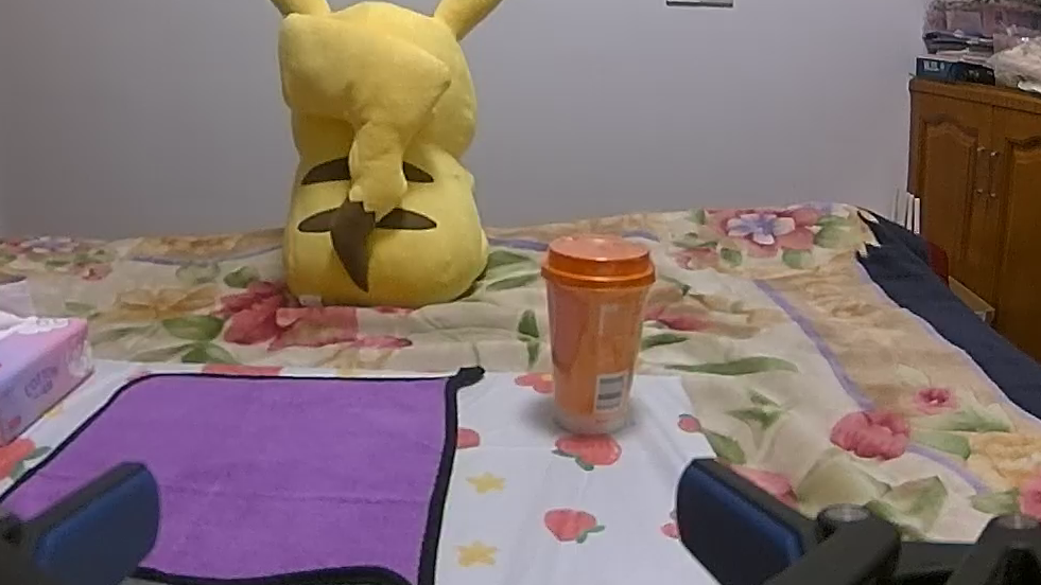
Q1. Which arrow key, right or left, moves a cursor on this image from the yellow plush toy at (x=385, y=226) toward the orange cup at (x=597, y=279)?
(1) right (2) left
A1. (1) right

Q2. Exchanging the yellow plush toy at (x=385, y=226) with the orange cup at (x=597, y=279), does the yellow plush toy at (x=385, y=226) travel toward the image's right or left side?
(1) right (2) left
A2. (1) right

